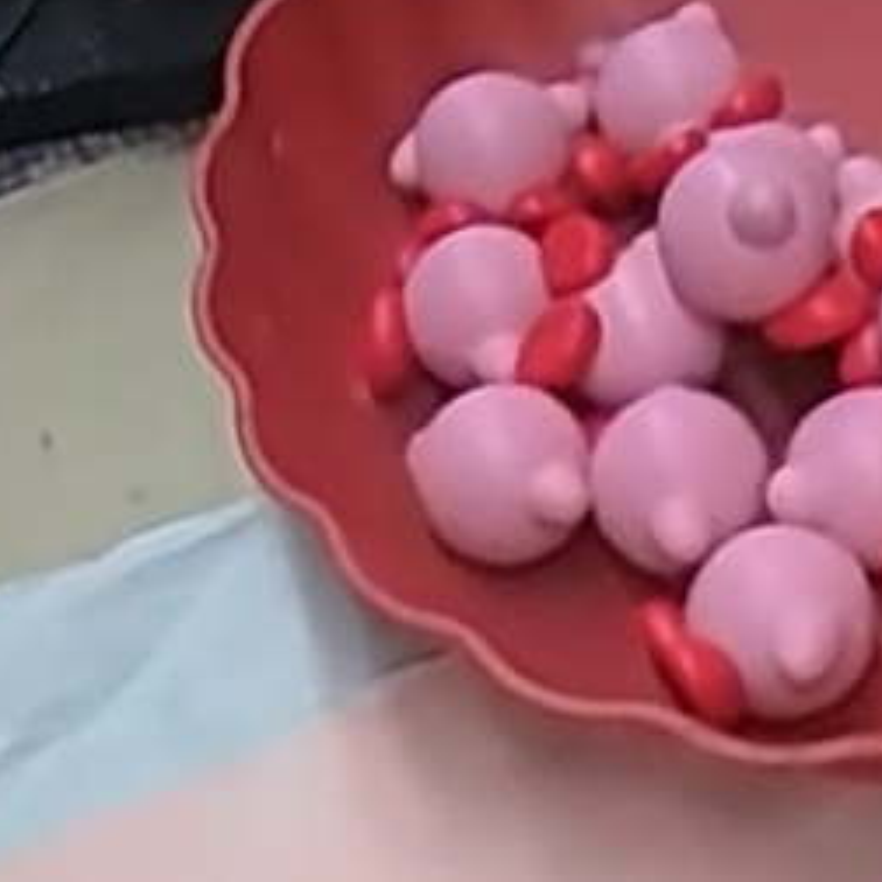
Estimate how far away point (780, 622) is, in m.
0.37
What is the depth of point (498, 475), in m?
0.40
